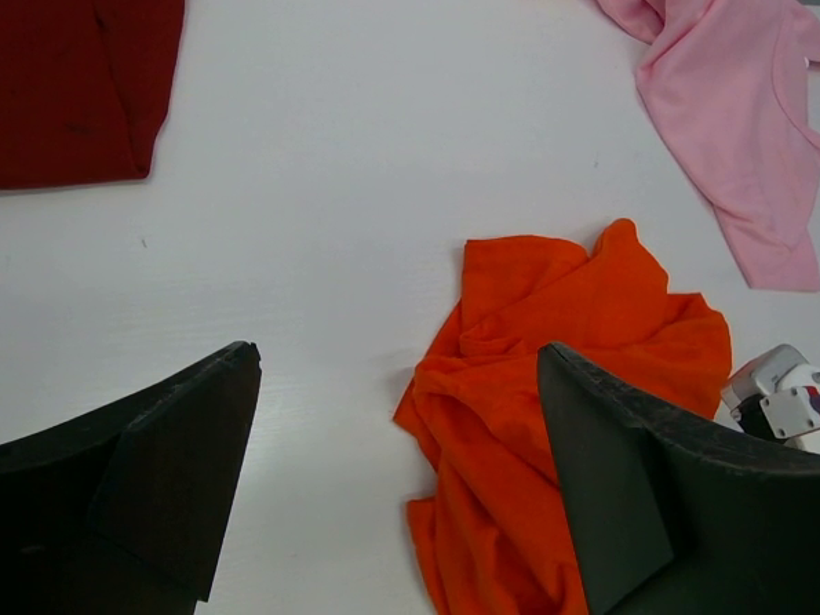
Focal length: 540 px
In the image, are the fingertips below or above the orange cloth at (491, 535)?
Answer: above
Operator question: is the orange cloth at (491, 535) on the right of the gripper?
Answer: yes
